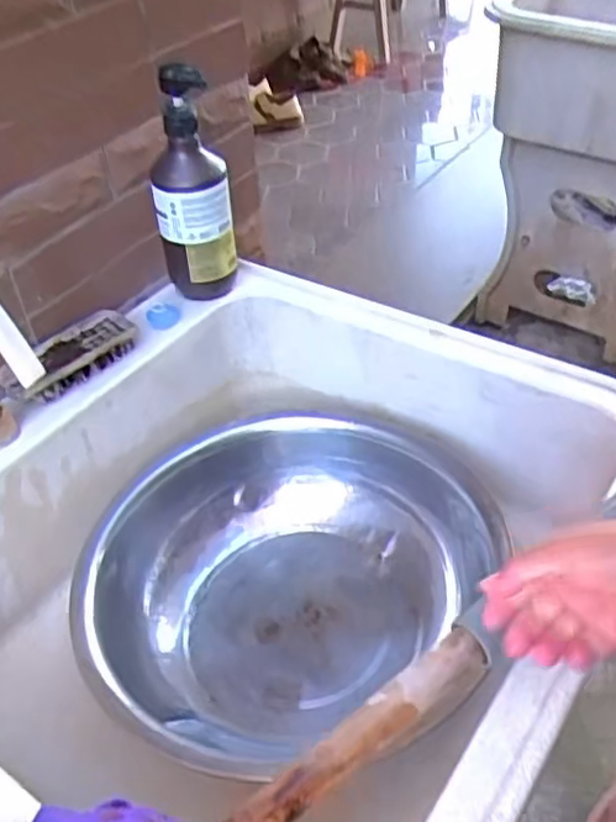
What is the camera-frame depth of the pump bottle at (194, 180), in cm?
80.7
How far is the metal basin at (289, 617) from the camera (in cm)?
78.0
